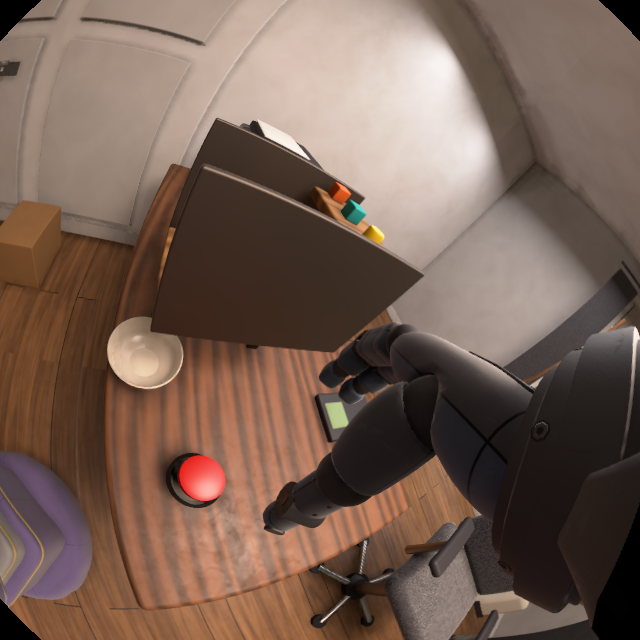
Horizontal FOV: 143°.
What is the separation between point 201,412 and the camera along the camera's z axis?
44.2 centimetres

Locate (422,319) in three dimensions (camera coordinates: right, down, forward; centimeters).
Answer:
(118.6, -0.6, 279.7)

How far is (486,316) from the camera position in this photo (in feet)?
7.245

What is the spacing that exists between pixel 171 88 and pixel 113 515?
154.9 cm

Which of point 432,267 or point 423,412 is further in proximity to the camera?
point 432,267

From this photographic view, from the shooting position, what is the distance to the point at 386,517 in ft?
1.696

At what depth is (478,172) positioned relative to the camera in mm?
1816

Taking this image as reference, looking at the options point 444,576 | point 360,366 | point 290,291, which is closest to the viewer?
point 360,366

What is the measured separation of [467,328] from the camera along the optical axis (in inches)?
92.81

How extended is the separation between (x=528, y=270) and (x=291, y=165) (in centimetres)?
258.1

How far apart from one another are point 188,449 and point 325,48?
1830 millimetres

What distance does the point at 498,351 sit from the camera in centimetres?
206.1

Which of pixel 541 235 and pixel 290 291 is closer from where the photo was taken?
pixel 290 291

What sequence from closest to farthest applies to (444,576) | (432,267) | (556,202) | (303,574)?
(444,576), (303,574), (556,202), (432,267)

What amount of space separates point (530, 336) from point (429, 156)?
183.5cm

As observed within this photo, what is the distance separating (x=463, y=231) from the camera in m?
2.483

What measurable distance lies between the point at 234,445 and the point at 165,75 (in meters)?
1.518

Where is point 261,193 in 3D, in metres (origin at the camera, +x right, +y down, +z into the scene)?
(-0.049, -0.106, 0.192)

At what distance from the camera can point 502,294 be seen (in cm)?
209.4

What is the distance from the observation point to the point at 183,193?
1.177ft

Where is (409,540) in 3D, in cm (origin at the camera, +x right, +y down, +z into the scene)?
(63.2, 155.7, 125.2)

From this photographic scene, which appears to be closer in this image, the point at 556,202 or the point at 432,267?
the point at 556,202

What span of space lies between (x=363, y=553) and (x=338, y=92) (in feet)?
8.837
